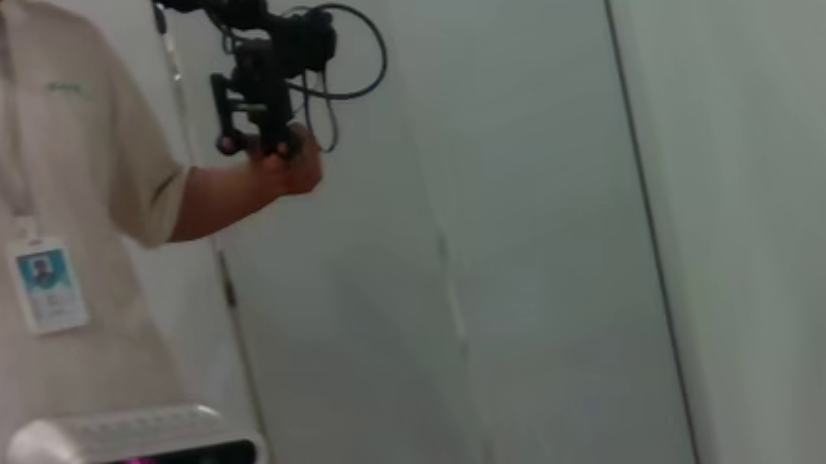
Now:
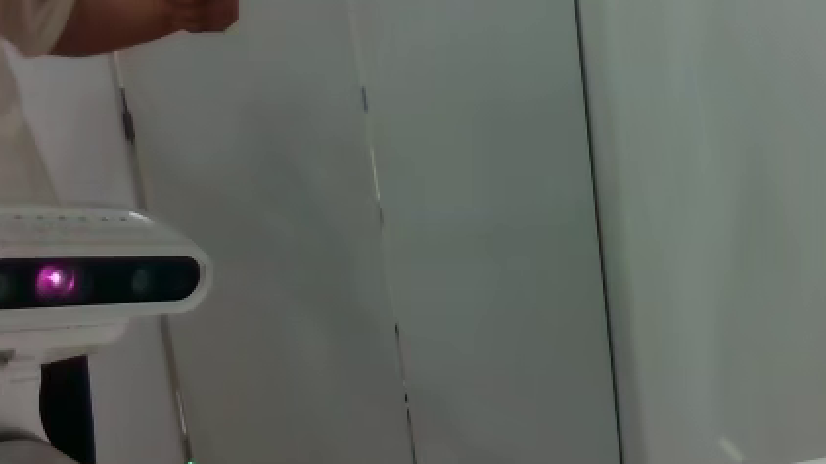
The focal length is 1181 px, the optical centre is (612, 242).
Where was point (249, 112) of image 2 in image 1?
[338, 264]
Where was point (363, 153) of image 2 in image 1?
[444, 292]
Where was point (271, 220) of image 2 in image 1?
[364, 362]
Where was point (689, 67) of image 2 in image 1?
[740, 193]
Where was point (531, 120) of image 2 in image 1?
[599, 246]
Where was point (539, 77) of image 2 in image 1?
[603, 205]
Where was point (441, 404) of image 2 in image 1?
out of view
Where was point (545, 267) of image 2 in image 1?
[624, 384]
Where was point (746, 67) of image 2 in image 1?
[791, 193]
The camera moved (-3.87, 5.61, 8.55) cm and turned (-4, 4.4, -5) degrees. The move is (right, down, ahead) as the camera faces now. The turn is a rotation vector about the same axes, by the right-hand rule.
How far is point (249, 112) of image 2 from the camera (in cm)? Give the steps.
Same point in image 1: (338, 264)
Lens distortion: small
Without the rotation = (338, 264) rotated by (4, -4.4, 5) degrees = (243, 153)
Disparity in y = 153 − 112 = 41 px
Pixels from centre = 153 − 242 = -89 px
Depth = (focal length × move down − pixels from centre × move ahead) ÷ disparity = (1181 × 5.61 − (-89) × 8.55) ÷ 41 = (6625.41 − (-760.95)) ÷ 41 = 7386.36 ÷ 41 = 180.2 cm
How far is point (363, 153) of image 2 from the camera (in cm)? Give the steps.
Same point in image 1: (444, 292)
Lens distortion: small
Without the rotation = (444, 292) rotated by (4, -4.4, 5) degrees = (350, 191)
Disparity in y = 191 − 153 = 38 px
Pixels from centre = 191 − 242 = -51 px
Depth = (focal length × move down − pixels from centre × move ahead) ÷ disparity = (1181 × 5.61 − (-51) × 8.55) ÷ 38 = (6625.41 − (-436.05)) ÷ 38 = 7061.46 ÷ 38 = 185.8 cm
